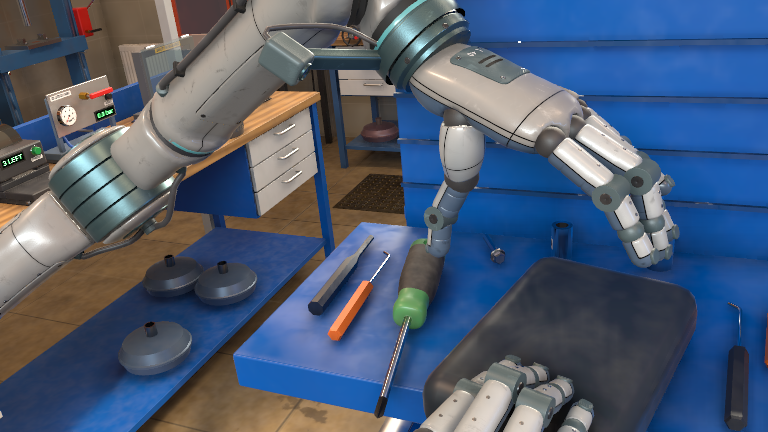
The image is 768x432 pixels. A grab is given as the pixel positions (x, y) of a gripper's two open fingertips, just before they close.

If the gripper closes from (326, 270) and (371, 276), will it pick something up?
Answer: Yes

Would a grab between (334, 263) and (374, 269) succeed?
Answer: Yes

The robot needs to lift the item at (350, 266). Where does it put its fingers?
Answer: [[331, 272], [364, 276]]

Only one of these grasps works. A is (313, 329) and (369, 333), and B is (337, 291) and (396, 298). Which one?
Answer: A

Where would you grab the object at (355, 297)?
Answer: [[335, 311], [372, 316]]

